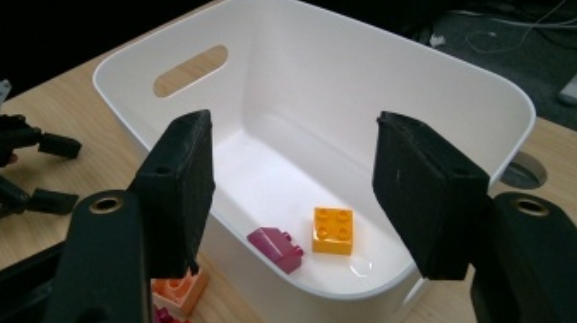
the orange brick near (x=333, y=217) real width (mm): 29
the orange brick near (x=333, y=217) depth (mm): 304
